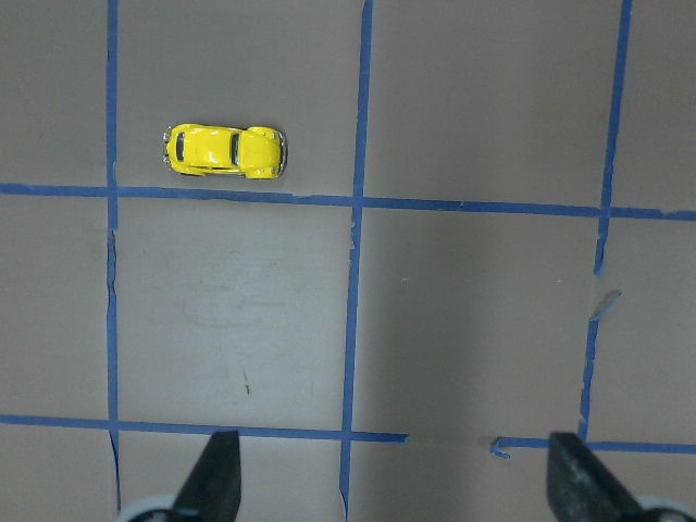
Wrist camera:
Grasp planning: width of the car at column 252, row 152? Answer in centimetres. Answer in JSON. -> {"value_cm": 4.0}
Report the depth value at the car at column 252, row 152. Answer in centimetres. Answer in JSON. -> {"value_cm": 45.2}
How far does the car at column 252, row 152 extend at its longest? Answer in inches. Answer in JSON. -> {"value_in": 4.4}
